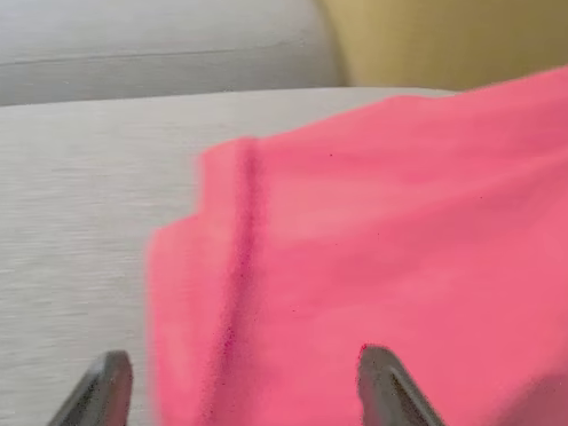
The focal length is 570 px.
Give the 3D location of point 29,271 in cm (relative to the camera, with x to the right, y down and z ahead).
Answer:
(-10.3, 2.3, 22.0)

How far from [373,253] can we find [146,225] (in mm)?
125

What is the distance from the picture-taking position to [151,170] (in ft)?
0.938

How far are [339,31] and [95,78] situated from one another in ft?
0.787

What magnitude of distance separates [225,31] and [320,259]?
16.09 inches

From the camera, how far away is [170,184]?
0.276 meters

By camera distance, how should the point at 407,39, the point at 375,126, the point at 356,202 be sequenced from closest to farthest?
1. the point at 356,202
2. the point at 375,126
3. the point at 407,39

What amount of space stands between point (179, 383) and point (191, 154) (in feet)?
0.588

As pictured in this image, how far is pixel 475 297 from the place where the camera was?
147 millimetres

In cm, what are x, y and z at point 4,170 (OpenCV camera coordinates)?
(-14.0, -2.2, 28.1)

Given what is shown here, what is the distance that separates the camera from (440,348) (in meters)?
0.138

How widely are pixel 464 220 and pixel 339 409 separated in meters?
0.065

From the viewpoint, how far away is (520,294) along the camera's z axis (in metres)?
0.144

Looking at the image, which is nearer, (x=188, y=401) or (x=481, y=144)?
(x=188, y=401)

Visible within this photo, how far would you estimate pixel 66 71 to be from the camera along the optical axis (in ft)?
1.604

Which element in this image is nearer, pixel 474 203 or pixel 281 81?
pixel 474 203

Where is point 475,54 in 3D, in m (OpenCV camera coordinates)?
(0.154, -0.125, 0.502)

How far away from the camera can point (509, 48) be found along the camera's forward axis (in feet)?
1.645

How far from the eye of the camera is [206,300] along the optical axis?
6.01 inches

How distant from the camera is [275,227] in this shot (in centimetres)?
17.3

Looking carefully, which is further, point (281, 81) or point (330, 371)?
point (281, 81)

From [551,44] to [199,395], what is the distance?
0.471 meters

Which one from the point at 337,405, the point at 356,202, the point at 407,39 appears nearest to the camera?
the point at 337,405
